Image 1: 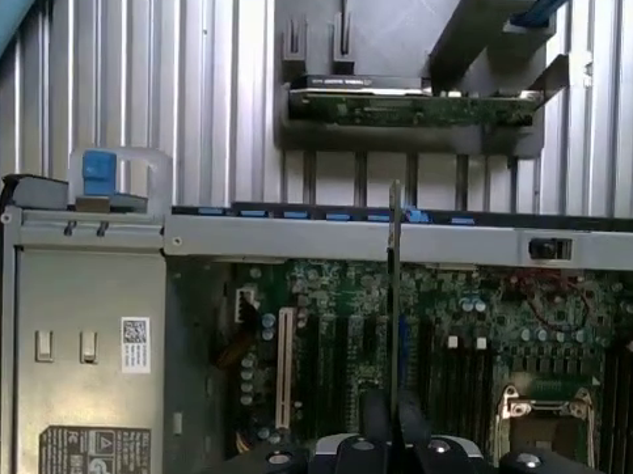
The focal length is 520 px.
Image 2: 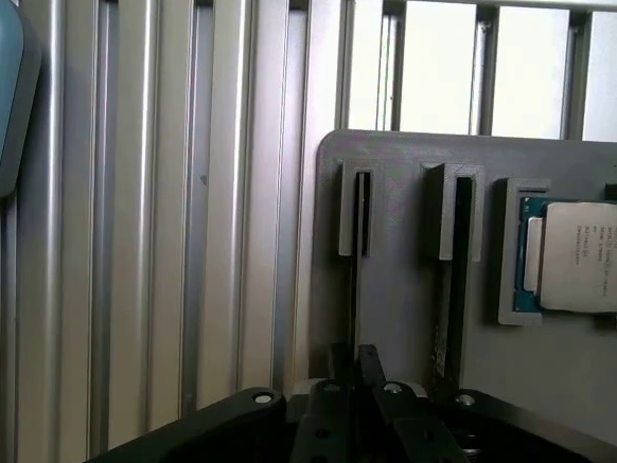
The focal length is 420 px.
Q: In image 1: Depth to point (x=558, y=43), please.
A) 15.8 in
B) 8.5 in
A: A) 15.8 in
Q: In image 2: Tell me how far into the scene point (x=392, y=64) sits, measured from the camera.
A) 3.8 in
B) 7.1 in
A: B) 7.1 in
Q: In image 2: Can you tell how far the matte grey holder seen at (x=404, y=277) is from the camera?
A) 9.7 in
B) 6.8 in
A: B) 6.8 in
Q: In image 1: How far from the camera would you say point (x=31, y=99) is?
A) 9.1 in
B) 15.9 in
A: B) 15.9 in
